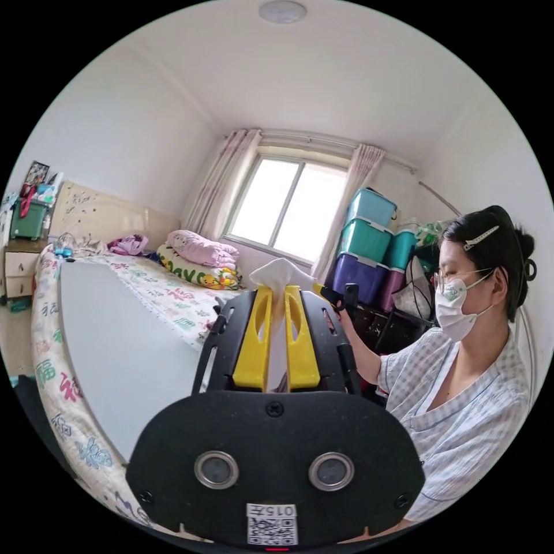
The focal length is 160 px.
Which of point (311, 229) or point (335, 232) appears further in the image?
point (311, 229)

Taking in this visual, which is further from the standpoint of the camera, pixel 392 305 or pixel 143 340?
pixel 392 305

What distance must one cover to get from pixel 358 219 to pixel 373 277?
0.525 m

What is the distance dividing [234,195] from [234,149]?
0.834m

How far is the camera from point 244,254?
2.187 m

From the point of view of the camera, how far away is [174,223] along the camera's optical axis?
2.325 meters

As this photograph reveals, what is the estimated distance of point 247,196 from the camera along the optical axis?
245.3cm

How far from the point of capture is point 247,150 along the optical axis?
204.4cm

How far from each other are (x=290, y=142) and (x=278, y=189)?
32.87 inches

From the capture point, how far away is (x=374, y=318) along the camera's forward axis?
3.853ft

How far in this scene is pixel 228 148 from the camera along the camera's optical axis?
2.103 meters

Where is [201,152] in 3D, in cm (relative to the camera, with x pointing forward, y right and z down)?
(211.7, -137.9, -229.3)

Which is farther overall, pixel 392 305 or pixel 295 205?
pixel 295 205

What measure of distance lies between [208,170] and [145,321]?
8.971 ft

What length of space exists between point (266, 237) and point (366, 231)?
148.1 cm

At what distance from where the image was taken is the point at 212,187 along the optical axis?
2150mm

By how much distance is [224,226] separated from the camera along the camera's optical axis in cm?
237.2

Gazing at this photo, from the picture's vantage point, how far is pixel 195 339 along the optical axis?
27.12 inches

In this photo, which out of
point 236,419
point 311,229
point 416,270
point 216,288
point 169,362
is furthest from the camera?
point 311,229

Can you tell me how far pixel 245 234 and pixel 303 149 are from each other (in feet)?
5.288

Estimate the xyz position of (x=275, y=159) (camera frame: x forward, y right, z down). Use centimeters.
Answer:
(227.9, -5.7, -205.6)

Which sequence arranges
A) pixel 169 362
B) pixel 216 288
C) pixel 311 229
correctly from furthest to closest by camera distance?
pixel 311 229 > pixel 216 288 > pixel 169 362

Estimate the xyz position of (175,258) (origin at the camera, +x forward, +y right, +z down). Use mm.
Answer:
(1666, -1211, -267)
